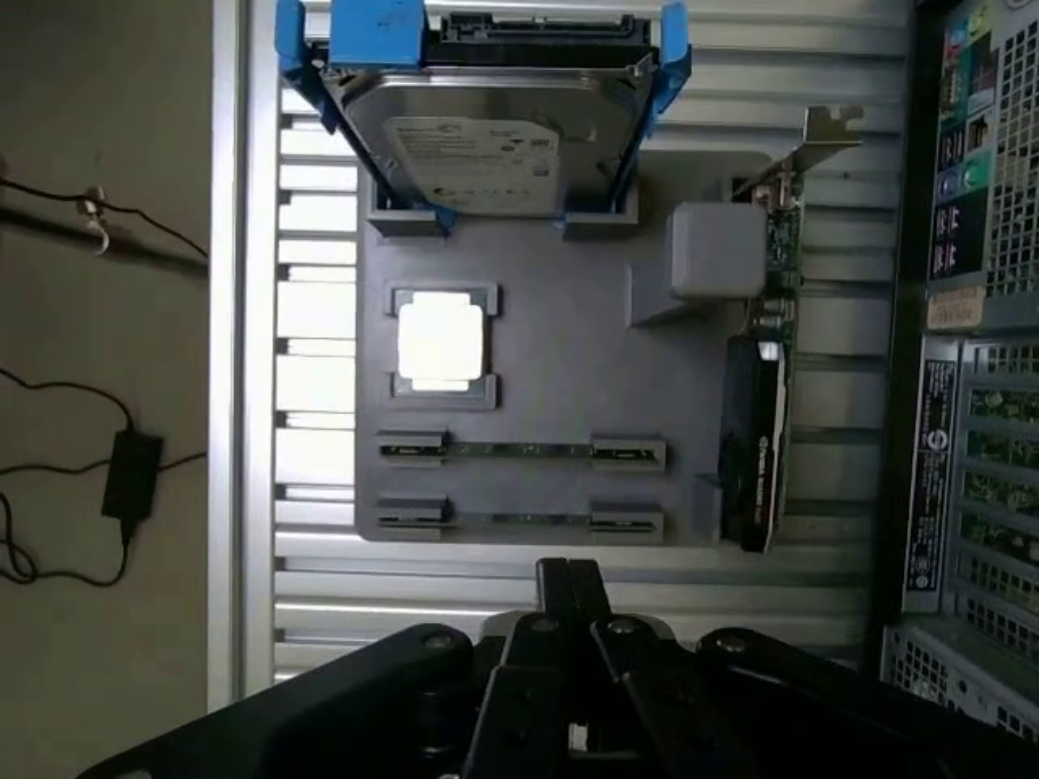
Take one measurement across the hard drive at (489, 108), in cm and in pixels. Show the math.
True span: about 10.9 cm
Endpoints: (319, 105), (658, 112)
Span in the image = sqrt((658 - 319)^2 + (112 - 105)^2) = 339 px
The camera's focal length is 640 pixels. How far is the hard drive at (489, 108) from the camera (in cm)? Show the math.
Depth = focal length * true span / span in the image = 640 * 10.9 / 339 = 20.6 cm
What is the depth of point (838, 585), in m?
0.346
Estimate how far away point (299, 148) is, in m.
0.342
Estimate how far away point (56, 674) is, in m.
1.268
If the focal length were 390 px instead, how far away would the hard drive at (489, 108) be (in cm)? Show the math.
Depth = focal length * true span / span in the image = 390 * 10.9 / 339 = 12.5 cm
